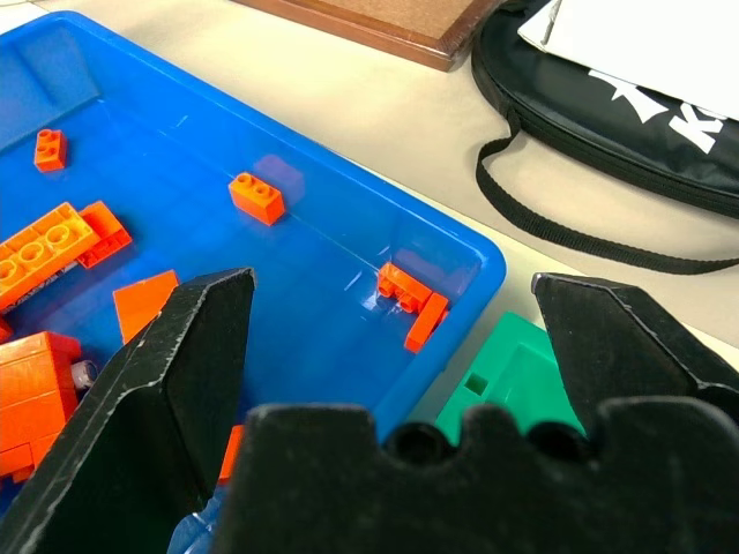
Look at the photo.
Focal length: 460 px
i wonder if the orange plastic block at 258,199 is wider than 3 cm No.
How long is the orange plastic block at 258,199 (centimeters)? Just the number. 3.3
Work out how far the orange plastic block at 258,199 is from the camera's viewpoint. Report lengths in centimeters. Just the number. 25.4
